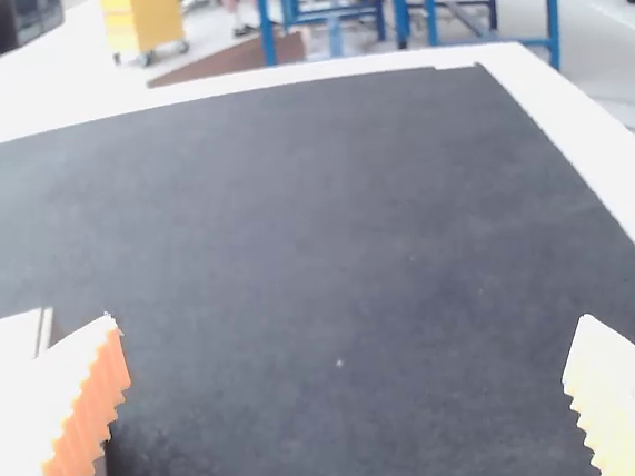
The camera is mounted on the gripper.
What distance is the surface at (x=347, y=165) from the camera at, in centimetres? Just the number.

64.5

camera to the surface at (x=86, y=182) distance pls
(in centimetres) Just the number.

71.8

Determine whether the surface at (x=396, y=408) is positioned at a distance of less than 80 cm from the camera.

Yes.

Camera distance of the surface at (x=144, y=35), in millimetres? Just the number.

4485

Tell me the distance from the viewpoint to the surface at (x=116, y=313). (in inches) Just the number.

18.4

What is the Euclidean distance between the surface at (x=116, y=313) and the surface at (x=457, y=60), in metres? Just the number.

0.727

